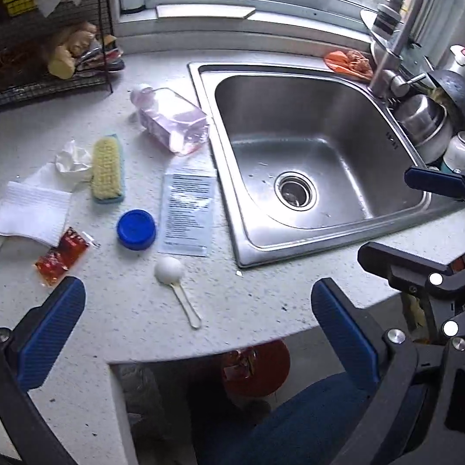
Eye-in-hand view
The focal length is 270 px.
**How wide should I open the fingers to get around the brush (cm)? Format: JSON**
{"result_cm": 4.0}

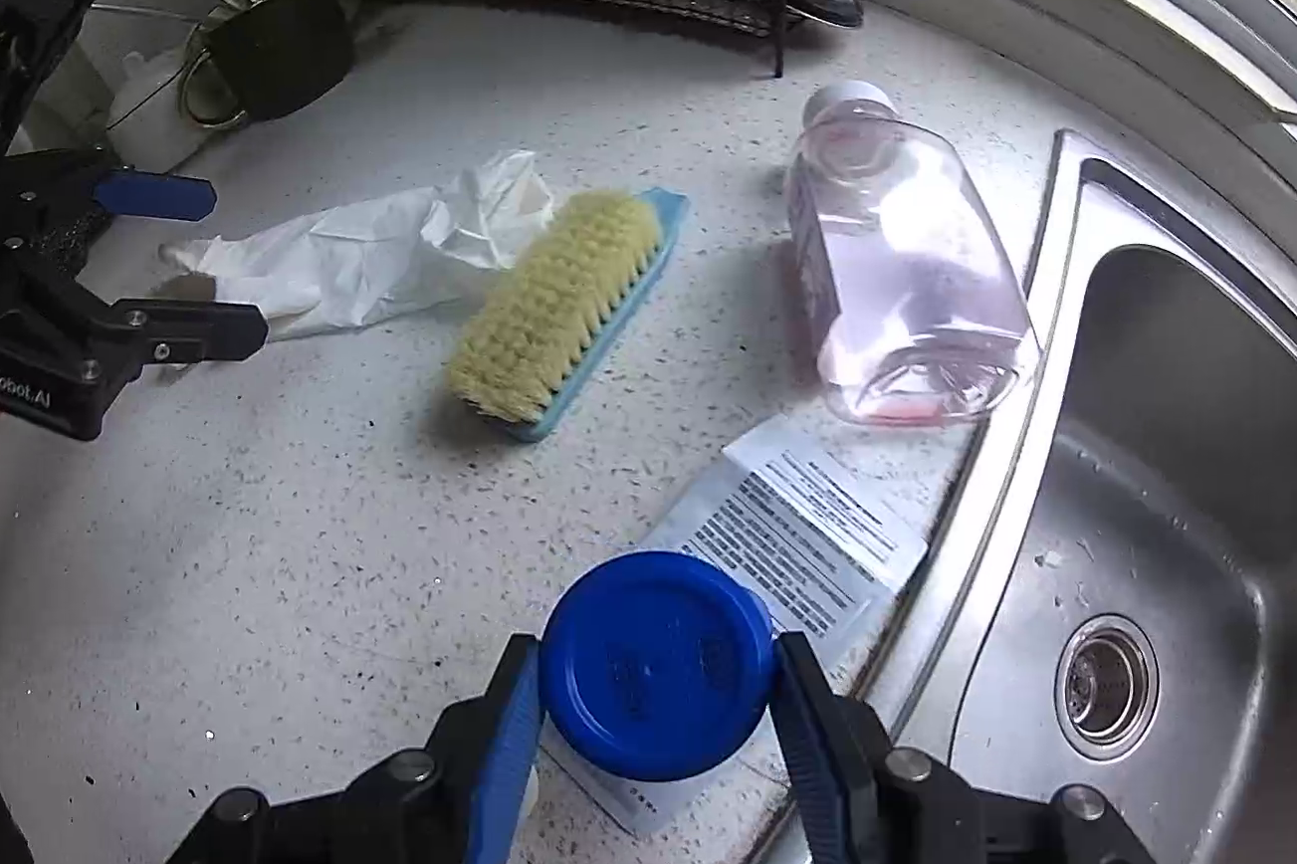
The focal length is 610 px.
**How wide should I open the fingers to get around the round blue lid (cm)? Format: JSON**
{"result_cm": 4.4}

